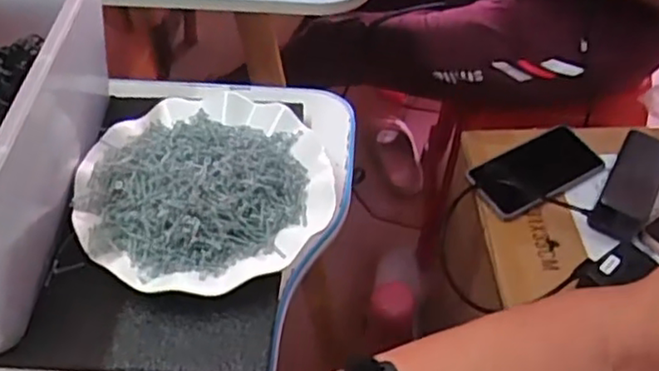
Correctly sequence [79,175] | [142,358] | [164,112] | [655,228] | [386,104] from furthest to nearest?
[386,104] → [655,228] → [164,112] → [79,175] → [142,358]

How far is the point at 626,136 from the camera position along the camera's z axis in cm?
82.6

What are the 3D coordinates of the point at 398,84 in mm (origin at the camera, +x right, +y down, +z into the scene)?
(99, -144, 943)

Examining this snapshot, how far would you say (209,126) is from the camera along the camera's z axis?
524 millimetres

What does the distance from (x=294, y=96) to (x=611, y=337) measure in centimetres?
33.9

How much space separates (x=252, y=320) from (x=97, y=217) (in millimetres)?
133

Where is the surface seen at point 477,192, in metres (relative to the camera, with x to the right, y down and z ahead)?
(0.172, 0.008, 0.774)

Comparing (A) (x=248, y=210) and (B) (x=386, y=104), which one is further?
(B) (x=386, y=104)

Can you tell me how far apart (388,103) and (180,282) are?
1043 mm

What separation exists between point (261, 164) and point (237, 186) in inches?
1.02

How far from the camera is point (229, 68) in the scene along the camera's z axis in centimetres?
128.2

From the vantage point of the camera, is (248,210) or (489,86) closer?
(248,210)

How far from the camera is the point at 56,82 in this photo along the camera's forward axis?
61.2 centimetres

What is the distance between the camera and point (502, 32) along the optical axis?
0.873 meters

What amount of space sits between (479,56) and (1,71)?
57.6cm

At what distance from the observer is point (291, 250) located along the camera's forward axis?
1.491ft

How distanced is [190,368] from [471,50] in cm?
61.2

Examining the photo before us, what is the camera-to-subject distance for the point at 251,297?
1.466 feet

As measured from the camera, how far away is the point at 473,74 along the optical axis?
89.1 centimetres

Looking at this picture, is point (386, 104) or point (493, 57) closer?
point (493, 57)

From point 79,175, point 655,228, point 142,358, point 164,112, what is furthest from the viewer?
point 655,228

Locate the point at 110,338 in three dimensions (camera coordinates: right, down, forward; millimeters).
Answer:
(-141, 99, 435)

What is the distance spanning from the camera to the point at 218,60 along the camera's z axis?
134.9cm
